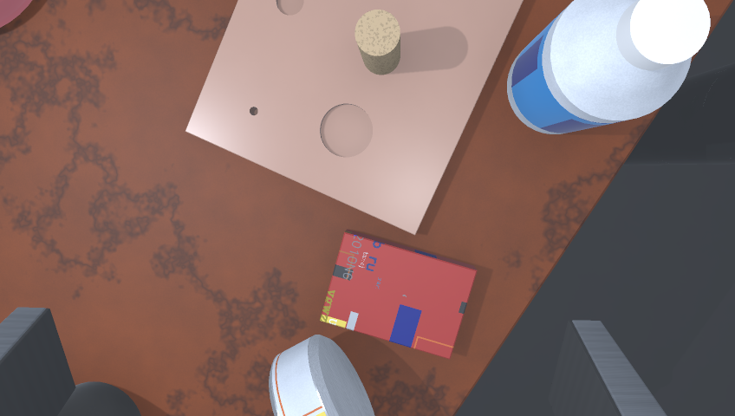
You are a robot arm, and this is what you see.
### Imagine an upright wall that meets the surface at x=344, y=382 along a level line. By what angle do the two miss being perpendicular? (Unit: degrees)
Approx. 90°

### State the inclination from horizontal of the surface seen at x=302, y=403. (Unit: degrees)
Approx. 30°

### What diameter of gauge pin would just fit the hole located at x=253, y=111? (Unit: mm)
Approx. 6 mm

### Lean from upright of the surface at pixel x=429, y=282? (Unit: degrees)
Approx. 90°

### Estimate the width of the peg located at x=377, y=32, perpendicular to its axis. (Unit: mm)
Approx. 25 mm

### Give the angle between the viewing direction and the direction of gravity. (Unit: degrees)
Approx. 6°

